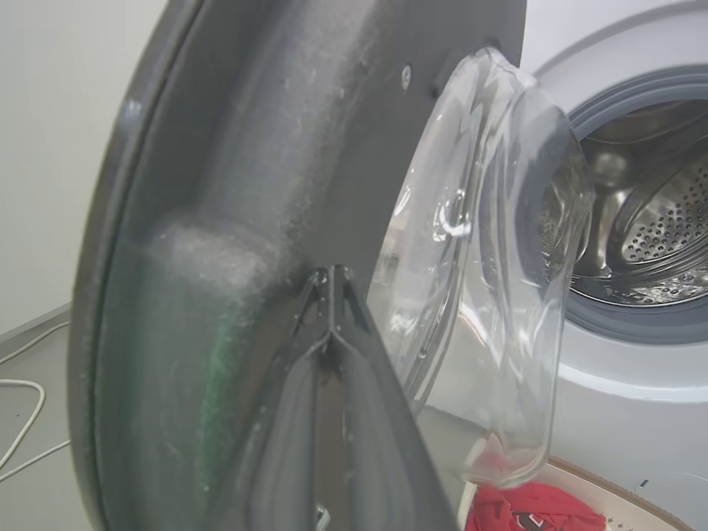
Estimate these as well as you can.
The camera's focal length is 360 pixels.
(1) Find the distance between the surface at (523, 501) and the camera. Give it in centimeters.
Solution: 48.9 centimeters
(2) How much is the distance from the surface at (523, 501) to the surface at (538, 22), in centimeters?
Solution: 59.2 centimeters
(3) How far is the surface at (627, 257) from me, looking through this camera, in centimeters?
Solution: 80.2 centimeters
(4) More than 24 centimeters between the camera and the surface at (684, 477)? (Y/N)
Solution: Y
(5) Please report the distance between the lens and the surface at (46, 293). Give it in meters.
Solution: 0.744 meters
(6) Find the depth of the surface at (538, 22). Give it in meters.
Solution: 0.395 meters
